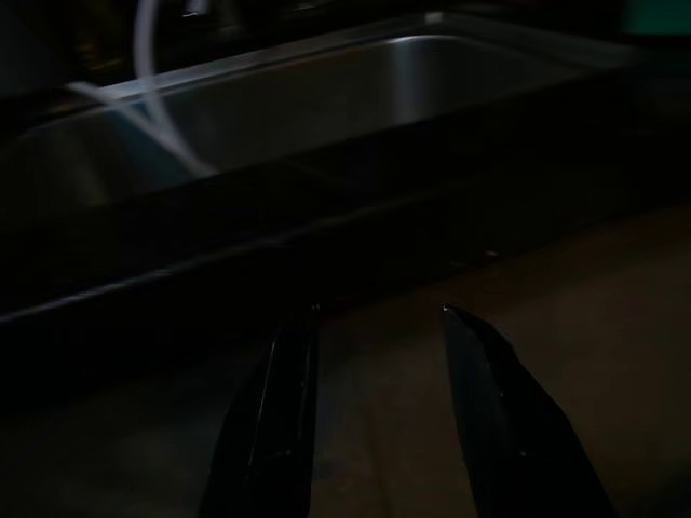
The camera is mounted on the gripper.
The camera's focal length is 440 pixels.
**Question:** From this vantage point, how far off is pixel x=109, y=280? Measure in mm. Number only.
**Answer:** 154

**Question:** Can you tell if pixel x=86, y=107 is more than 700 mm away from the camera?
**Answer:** No.

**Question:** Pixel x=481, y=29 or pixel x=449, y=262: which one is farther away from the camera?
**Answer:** pixel x=481, y=29

